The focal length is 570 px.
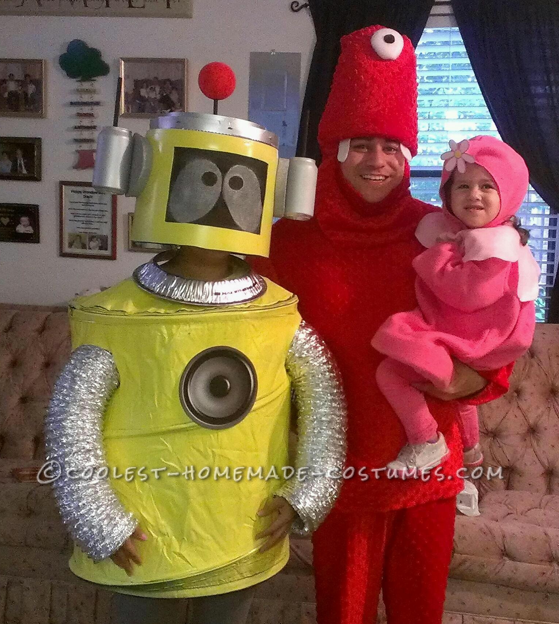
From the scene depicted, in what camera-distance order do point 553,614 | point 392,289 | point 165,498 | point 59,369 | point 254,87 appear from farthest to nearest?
point 254,87 → point 59,369 → point 553,614 → point 392,289 → point 165,498

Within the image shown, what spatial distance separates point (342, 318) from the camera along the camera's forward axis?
1.09 m

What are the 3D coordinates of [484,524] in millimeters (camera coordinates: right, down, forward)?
(557, 578, 1572)

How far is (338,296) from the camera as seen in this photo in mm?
1099

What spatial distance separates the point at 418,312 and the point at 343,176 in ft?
1.04

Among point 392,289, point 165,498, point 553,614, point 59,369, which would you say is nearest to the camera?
point 165,498

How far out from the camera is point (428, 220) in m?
1.12

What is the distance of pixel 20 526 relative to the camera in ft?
5.33

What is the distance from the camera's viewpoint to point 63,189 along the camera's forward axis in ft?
8.35

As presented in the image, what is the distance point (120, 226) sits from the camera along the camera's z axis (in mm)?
2550

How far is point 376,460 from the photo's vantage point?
3.58ft

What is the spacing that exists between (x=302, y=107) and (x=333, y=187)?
1410 millimetres

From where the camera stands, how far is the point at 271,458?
941 millimetres

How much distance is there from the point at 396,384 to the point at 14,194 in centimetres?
221

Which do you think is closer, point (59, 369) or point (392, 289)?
point (392, 289)

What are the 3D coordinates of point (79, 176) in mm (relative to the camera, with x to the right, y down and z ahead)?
(-894, -608, 2545)

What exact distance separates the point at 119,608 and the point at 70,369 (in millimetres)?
400

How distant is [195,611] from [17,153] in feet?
7.37

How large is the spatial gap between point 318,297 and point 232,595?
54cm

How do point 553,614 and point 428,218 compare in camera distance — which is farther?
point 553,614

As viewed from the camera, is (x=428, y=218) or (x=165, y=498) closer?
(x=165, y=498)

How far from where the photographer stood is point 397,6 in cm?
229

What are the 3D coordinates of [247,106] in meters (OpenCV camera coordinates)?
(-0.14, -0.88, 2.44)
